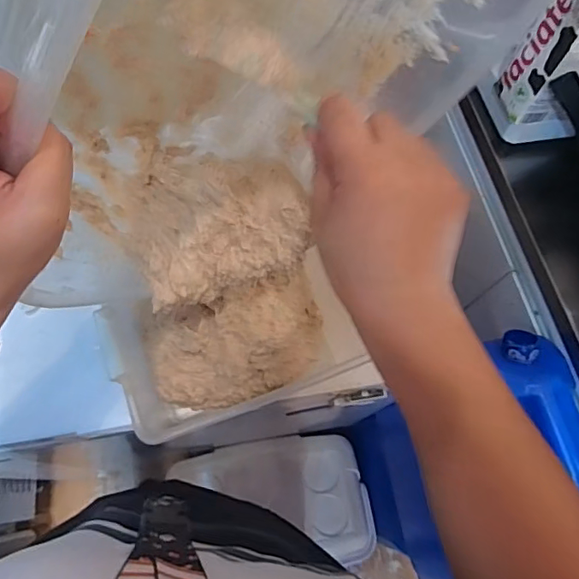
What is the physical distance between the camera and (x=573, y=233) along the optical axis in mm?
726

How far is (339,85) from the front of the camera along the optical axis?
0.375 meters

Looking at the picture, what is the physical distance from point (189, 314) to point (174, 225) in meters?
0.155

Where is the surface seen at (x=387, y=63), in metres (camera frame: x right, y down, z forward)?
(0.069, -0.164, 0.343)

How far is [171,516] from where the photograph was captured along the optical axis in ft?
1.107

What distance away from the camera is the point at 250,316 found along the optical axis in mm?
528

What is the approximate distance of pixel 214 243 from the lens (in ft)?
1.309

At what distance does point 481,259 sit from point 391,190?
669mm

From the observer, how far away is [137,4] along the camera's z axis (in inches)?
12.01

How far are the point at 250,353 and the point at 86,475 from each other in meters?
0.979

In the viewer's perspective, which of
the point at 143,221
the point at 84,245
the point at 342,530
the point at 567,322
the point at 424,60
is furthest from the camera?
the point at 342,530

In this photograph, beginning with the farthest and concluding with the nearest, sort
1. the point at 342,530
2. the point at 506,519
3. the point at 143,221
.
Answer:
the point at 342,530 > the point at 143,221 > the point at 506,519

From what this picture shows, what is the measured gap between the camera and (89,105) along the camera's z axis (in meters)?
0.370

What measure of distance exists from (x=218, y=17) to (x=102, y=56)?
10.5cm

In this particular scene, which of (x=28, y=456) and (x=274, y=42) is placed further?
(x=28, y=456)

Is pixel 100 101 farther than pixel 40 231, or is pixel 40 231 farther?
pixel 100 101

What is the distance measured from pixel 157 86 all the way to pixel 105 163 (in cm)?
8.1

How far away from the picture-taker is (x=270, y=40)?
0.911 ft

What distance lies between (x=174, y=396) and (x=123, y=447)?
0.861 meters

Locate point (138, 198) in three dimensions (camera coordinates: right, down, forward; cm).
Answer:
(-13.1, -7.9, 40.6)

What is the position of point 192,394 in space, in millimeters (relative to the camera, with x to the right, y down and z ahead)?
(-107, 107, 533)

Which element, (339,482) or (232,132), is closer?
(232,132)

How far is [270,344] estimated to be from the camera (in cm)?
53.1
